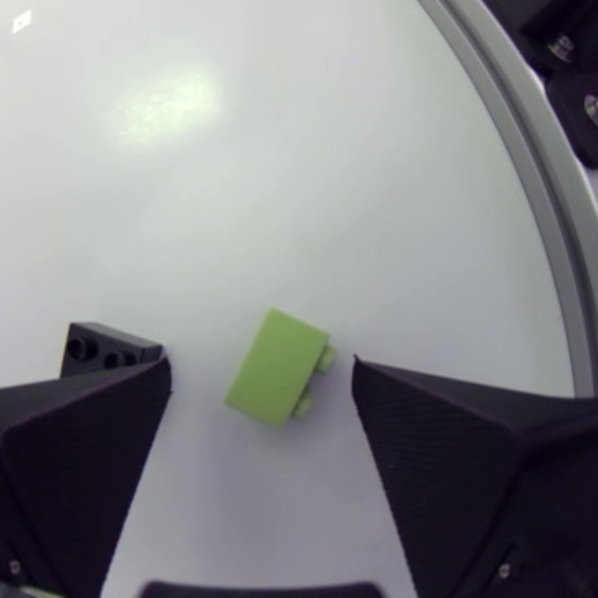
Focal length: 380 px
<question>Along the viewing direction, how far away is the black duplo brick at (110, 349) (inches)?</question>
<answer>The depth is 4.7 inches.</answer>
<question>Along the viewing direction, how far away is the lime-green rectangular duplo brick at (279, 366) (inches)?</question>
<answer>The depth is 4.1 inches.</answer>
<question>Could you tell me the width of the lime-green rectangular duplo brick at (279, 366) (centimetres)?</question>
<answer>Best guess: 1.9 centimetres.</answer>
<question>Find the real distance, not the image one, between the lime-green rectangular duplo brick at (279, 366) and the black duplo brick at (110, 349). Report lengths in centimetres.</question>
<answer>Straight line: 5.9 centimetres.</answer>
